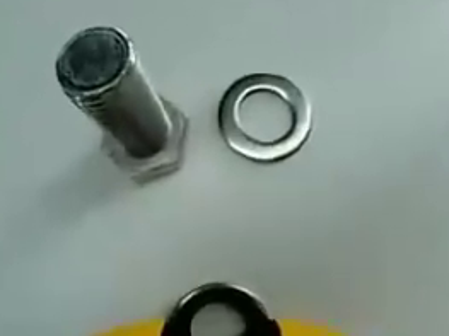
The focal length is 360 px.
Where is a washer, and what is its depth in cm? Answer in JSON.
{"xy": [262, 82], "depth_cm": 14.5}
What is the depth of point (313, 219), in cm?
13.6
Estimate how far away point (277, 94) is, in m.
0.146
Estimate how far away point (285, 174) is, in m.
0.140
